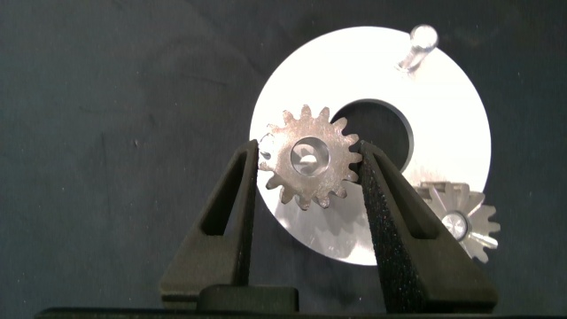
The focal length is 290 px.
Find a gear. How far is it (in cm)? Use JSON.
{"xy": [317, 174], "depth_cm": 11.1}
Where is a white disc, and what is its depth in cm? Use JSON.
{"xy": [339, 71], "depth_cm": 16.8}
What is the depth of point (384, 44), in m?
0.168
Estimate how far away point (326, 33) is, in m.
0.176
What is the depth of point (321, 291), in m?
0.166
